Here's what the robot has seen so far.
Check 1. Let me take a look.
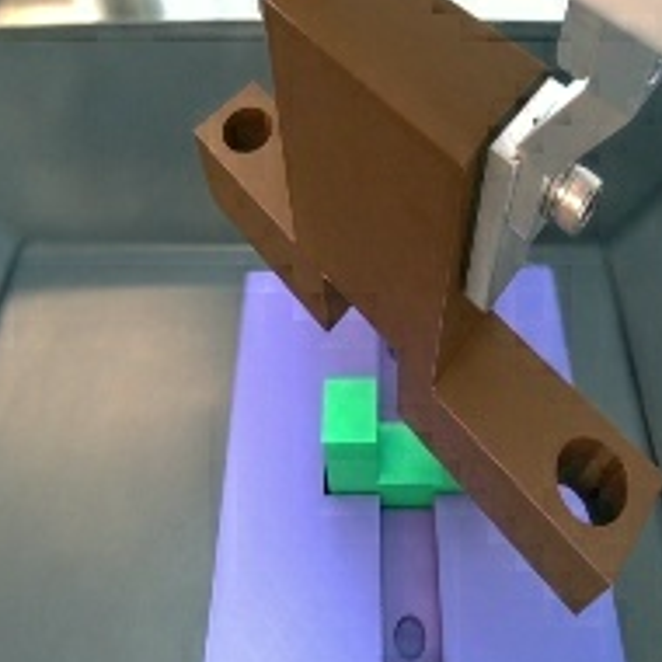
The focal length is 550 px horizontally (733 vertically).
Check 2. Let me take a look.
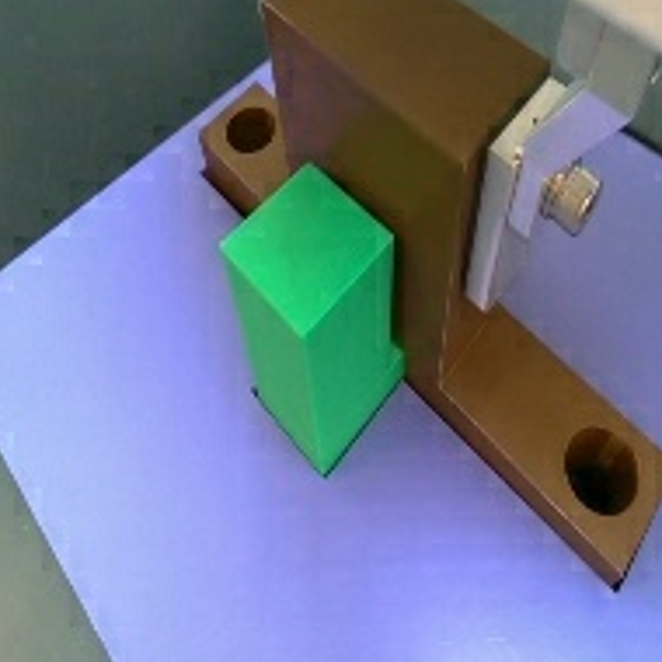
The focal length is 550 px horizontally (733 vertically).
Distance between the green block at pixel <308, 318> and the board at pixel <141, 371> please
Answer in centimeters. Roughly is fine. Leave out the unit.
8
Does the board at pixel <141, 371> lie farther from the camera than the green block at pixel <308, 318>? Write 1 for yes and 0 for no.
1
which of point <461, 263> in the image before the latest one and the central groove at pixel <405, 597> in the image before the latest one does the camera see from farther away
central groove at pixel <405, 597> in the image before the latest one
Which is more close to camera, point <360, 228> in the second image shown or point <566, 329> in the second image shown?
point <360, 228> in the second image shown
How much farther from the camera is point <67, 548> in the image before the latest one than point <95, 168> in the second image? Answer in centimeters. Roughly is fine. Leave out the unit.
10
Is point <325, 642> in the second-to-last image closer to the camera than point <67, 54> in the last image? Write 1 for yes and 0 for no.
0
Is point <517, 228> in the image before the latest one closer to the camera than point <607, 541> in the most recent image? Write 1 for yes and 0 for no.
1
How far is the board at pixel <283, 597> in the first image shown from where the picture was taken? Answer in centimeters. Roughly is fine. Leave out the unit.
32
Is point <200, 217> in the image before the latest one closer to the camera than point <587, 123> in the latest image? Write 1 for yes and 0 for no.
0
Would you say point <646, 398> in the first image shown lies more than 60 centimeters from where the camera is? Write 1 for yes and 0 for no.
0
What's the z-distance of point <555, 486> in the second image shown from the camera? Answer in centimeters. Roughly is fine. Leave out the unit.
15
